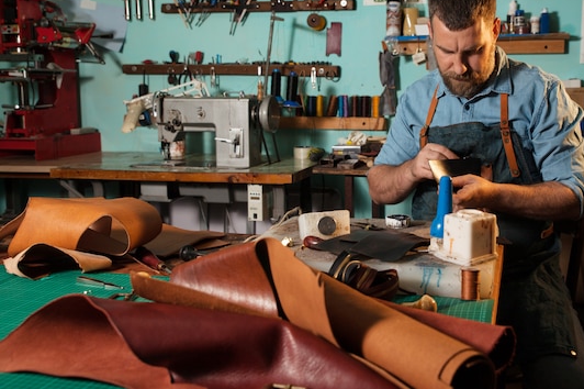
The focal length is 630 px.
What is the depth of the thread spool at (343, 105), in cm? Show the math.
Edge pixels: (343, 95), (344, 117)
True span ≈ 15.3 cm
Apparent span = √((344 - 343)² + (117 - 95)²) = 22 px
Distance = focal length · true span / apparent span = 630 · 15.3 / 22 = 438.1 cm
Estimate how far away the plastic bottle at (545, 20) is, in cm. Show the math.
Edge pixels: (544, 8), (544, 33)
True span ≈ 16.5 cm
Apparent span = 33 - 8 = 25 px
Distance = focal length · true span / apparent span = 630 · 16.5 / 25 = 415.8 cm
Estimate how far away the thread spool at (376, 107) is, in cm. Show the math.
Edge pixels: (375, 95), (375, 117)
True span ≈ 15.5 cm
Apparent span = 117 - 95 = 22 px
Distance = focal length · true span / apparent span = 630 · 15.5 / 22 = 443.9 cm
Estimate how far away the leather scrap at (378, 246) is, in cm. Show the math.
Edge pixels: (314, 246), (428, 239)
True span ≈ 30.0 cm
Apparent span = √((428 - 314)² + (246 - 239)²) = 114 px
Distance = focal length · true span / apparent span = 630 · 30.0 / 114 = 165.8 cm
